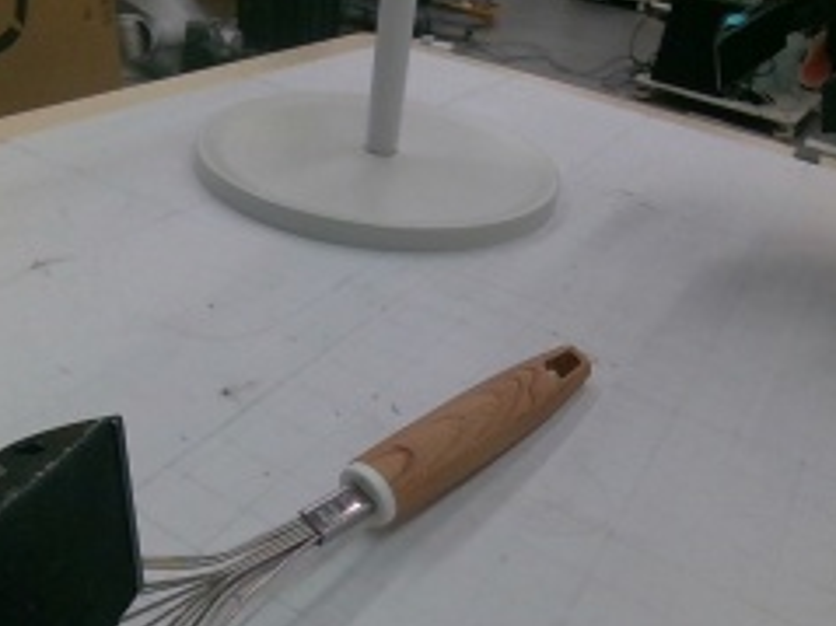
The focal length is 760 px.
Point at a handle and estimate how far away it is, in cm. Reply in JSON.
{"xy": [452, 442], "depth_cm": 23.4}
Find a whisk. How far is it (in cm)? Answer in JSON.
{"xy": [197, 589], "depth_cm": 20.1}
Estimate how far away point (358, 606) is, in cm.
20.4
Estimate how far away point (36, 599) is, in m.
0.072
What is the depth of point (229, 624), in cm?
19.4
